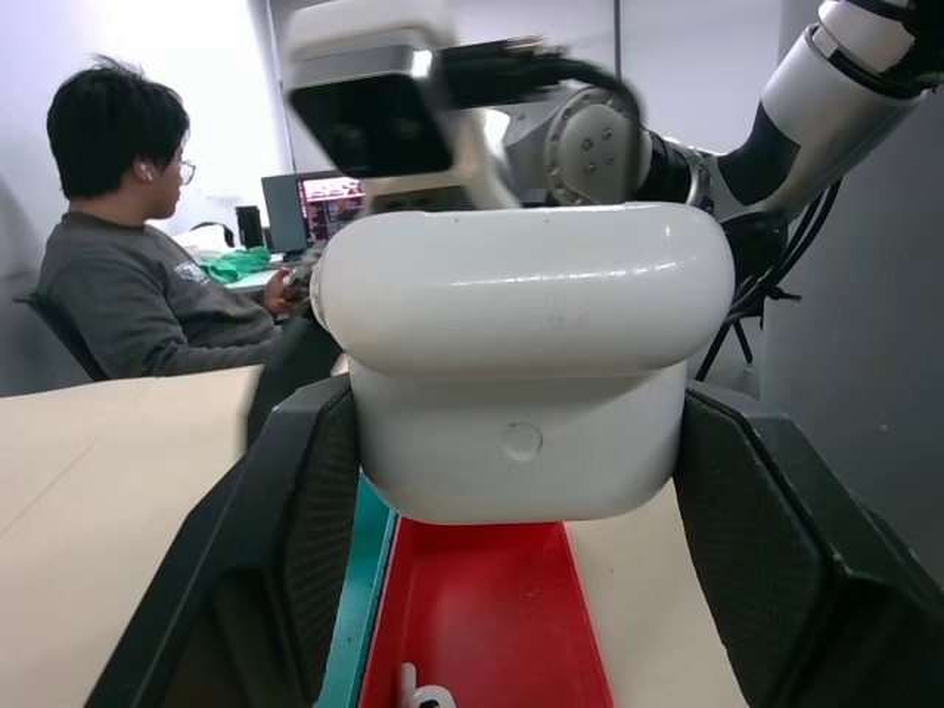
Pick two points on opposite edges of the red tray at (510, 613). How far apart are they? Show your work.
True span ≈ 9.3 cm
Edges: (378, 613), (586, 613)
Span in the image = 586 - 378 = 208 px
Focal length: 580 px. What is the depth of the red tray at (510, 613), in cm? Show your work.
Depth = focal length · true span / span in the image = 580 · 9.3 / 208 = 25.9 cm
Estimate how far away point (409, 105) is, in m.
0.147
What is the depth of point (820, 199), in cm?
33.8
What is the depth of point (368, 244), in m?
0.079
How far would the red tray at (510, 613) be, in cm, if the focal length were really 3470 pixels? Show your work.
Depth = focal length · true span / span in the image = 3470 · 9.3 / 208 = 155.1 cm
